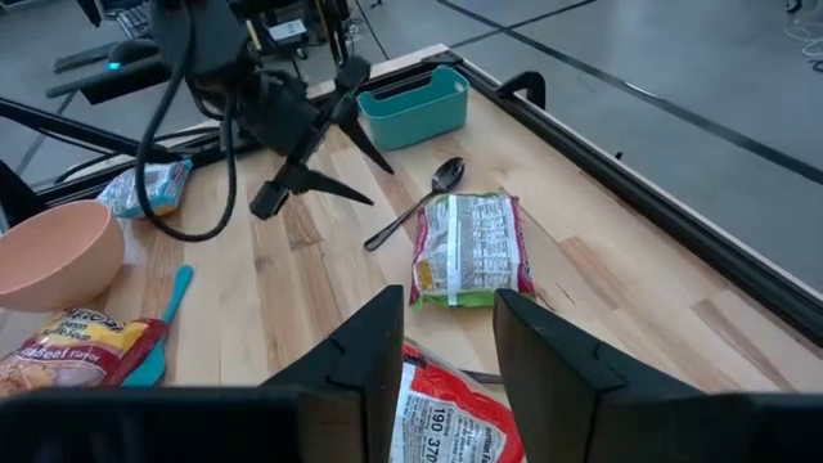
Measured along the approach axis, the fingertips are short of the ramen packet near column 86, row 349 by 22.0 cm.
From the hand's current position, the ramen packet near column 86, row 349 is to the left.
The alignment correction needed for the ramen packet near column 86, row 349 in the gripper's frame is 30.8 cm left and 17.6 cm down.
